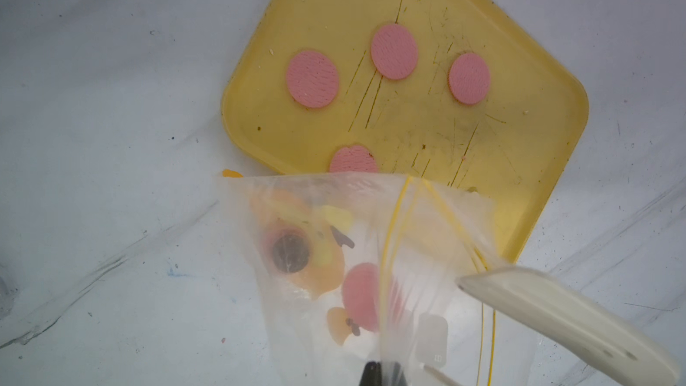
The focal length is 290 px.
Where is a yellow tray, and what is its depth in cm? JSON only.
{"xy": [497, 148], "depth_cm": 29.3}
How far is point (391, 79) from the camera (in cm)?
25.5
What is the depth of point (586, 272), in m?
0.35
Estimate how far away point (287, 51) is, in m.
0.23
